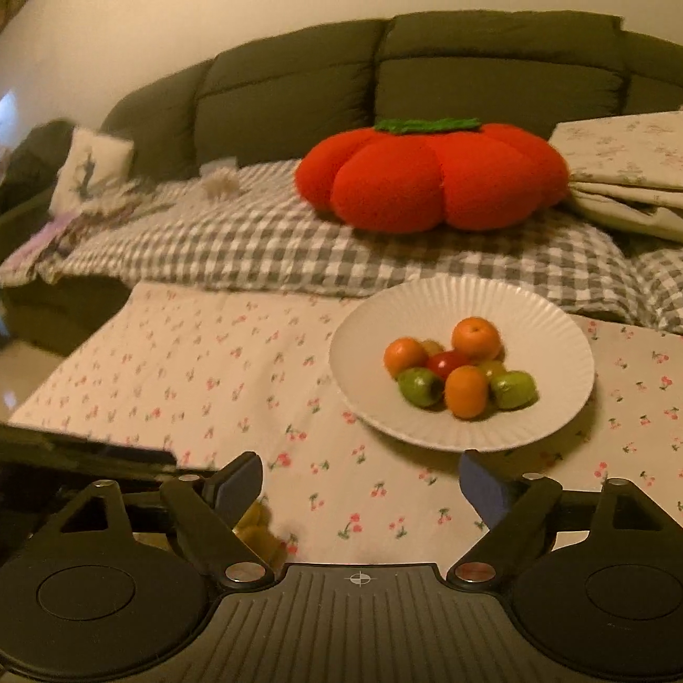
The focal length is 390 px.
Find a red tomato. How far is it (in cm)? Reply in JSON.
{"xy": [444, 363], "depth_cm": 29.2}
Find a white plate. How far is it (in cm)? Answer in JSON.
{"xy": [543, 342], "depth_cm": 31.2}
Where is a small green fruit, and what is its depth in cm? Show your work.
Location: (420, 385)
Opposite edges: (403, 371), (437, 401)
Size in the image = √((437 - 403)² + (401 - 371)²) = 45 px
True size ≈ 3.4 cm
Depth = focal length × true size / size in the image = 390 × 3.4 / 45 = 29.5 cm
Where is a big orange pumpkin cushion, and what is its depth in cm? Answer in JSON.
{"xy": [487, 176], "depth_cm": 35.8}
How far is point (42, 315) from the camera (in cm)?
87.1
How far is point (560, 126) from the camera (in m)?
0.579
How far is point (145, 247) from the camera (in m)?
0.552
